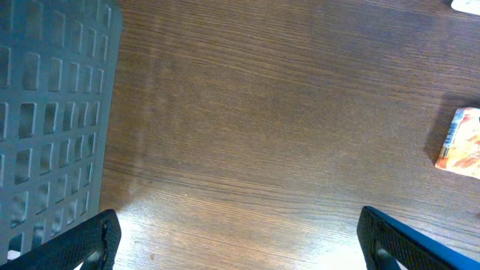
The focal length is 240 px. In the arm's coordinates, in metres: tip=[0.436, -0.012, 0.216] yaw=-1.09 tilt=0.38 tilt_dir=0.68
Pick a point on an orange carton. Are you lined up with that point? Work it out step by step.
Orange carton: at (459, 158)
Where the gripper would land: (254, 146)
Error right in the image ≈ 0.239 m
Error up in the image ≈ -0.007 m
Image right, in the arm's axes = (cos(yaw), sin(yaw)) = (cos(-1.09), sin(-1.09)) = (0.462, -0.887)
Image up, in the arm's axes = (-sin(yaw), cos(yaw)) = (0.887, 0.462)
Move = error right × image right + error up × image up = 0.239 × (0.462, -0.887) + (-0.007) × (0.887, 0.462) = (0.104, -0.215) m
New position = tip + move = (0.436, -0.012) + (0.104, -0.215) = (0.540, -0.227) m
Length of the move = √(0.104² + (-0.215)²) = 0.239 m
Lined up (within 0.02 m)? 0.239 ≥ 0.02, so no
